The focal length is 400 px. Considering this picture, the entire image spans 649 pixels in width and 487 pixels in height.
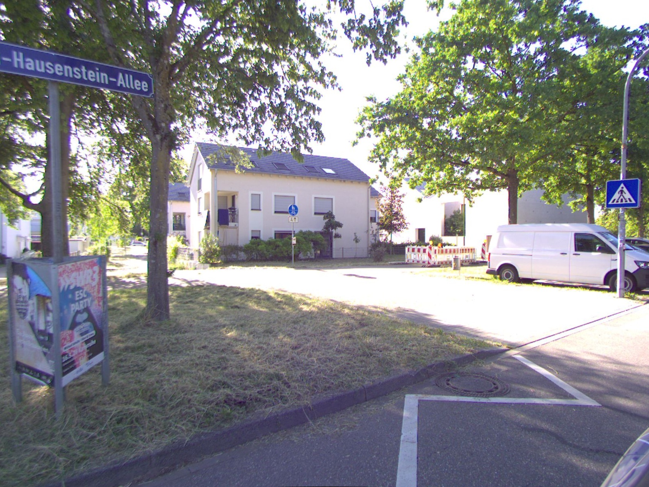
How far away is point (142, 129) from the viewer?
5.71 metres

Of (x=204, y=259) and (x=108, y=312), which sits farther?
(x=204, y=259)

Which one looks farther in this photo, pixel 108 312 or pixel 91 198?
pixel 91 198

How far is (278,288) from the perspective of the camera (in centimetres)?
1184

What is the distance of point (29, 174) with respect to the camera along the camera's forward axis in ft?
52.6

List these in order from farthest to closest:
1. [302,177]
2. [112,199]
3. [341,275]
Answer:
[112,199], [302,177], [341,275]

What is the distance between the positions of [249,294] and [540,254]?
32.7ft

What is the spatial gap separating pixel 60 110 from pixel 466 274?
14825mm

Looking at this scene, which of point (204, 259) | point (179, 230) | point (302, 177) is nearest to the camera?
point (204, 259)

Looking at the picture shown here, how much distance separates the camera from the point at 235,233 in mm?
31885

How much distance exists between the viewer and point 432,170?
20015 millimetres

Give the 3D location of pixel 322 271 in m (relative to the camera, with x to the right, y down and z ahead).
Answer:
(-0.07, 1.18, 17.89)

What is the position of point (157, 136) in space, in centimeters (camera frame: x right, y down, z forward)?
(-238, -147, 573)

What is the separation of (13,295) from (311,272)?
14.3 meters

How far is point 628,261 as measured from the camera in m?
11.4

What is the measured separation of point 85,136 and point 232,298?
14.6 metres

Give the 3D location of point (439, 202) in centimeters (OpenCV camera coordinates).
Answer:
(1547, -527, 5405)

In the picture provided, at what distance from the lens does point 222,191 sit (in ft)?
109

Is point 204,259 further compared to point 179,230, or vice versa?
point 179,230

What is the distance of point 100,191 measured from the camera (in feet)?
65.2

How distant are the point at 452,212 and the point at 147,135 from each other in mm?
55014

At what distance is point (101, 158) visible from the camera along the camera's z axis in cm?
2001

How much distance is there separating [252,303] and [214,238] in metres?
23.7
